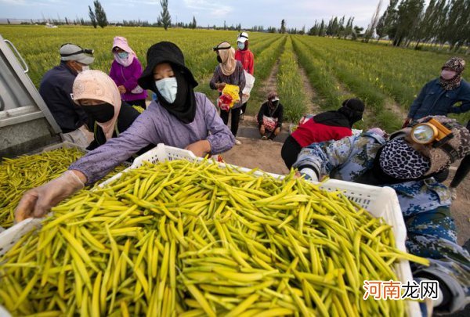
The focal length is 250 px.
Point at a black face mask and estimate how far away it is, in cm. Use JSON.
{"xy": [100, 112], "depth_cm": 139.2}
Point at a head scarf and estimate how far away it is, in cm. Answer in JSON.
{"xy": [98, 92], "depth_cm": 134.7}
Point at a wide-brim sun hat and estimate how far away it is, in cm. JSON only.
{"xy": [164, 57], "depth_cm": 123.9}
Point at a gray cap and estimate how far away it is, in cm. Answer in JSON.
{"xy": [76, 54], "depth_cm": 203.6}
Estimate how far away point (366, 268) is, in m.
0.792
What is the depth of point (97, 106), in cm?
136.7
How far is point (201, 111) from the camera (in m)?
1.451
